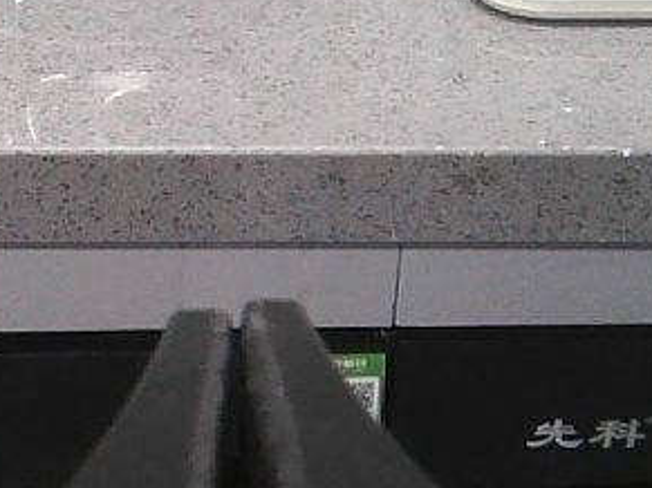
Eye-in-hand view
Straight-line distance, the surface at (559,61) to the surface at (59,1): 231 millimeters.
Measured from the camera, the closer of the surface at (211,475) and the surface at (308,113) is the surface at (211,475).
From where the picture was taken, the surface at (59,1) is about 509 millimeters away.
